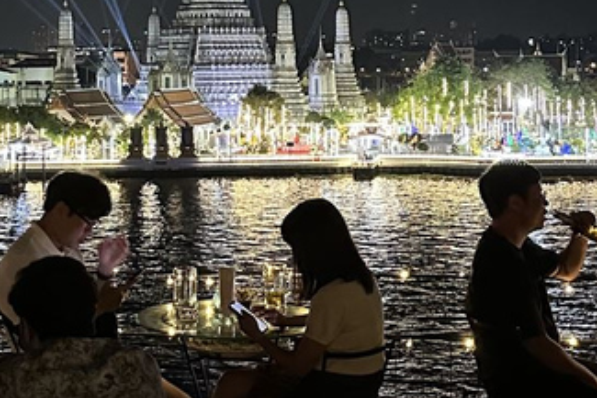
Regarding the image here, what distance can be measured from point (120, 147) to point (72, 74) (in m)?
24.1

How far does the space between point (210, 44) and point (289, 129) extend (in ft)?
33.7

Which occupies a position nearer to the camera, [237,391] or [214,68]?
[237,391]

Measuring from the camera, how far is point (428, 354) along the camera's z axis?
14.6m

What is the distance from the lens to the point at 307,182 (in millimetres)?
45903

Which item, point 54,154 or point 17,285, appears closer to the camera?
point 17,285

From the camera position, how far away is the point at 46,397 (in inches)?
131

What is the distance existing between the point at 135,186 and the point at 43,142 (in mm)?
13446

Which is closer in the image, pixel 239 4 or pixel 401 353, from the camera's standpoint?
pixel 401 353

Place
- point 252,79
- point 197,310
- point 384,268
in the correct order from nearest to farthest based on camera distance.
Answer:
point 197,310 < point 384,268 < point 252,79

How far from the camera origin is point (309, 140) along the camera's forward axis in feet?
211

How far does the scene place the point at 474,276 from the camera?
16.8 feet

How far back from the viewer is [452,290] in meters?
21.3

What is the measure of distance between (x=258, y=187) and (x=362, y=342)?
38.3 meters

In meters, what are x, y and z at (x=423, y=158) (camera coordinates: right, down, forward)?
(4.35, -1.43, 50.70)

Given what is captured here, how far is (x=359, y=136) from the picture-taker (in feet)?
189

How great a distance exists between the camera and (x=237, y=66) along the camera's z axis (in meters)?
73.4

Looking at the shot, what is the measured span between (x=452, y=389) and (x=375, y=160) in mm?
36123

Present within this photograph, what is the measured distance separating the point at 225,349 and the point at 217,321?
0.98ft

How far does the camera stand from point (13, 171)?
45660 millimetres

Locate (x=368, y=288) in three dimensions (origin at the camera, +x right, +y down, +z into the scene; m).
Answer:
(0.23, 0.30, 4.82)

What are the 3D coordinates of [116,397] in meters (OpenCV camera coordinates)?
(-0.42, 0.46, 3.35)

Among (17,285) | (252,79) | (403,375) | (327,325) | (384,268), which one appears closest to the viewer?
(17,285)
